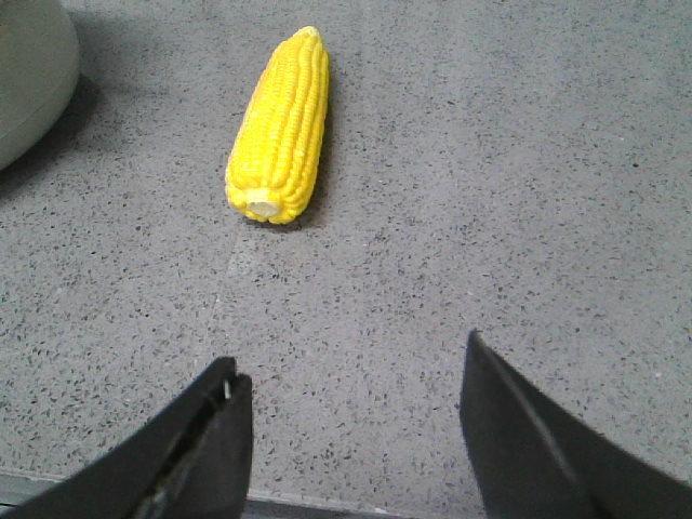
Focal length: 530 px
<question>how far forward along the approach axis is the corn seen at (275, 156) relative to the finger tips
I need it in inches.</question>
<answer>Along the tool axis, the corn seen at (275, 156) sits beyond the tool tip by 7.6 inches.</answer>
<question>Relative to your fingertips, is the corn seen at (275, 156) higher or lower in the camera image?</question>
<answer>The corn seen at (275, 156) is higher in the camera image.</answer>
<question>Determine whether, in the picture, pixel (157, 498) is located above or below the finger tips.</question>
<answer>In the picture, pixel (157, 498) is below the finger tips.</answer>
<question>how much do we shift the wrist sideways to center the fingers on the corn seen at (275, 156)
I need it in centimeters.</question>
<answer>In the left-right direction, the corn seen at (275, 156) is displaced from the claw by 4.2 centimeters left.</answer>
